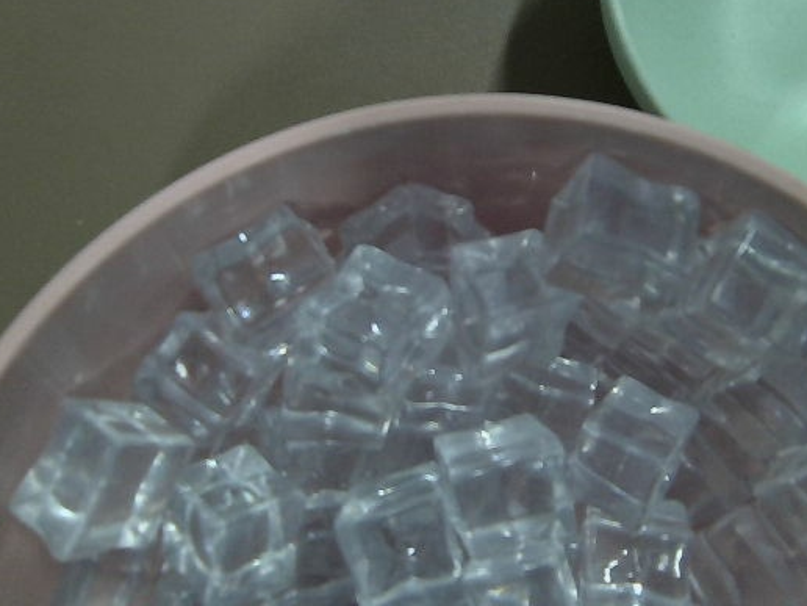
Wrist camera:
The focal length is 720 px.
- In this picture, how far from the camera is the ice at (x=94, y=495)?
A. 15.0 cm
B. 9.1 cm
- A
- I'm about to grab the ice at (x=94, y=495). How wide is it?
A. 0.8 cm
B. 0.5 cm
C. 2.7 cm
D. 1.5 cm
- C
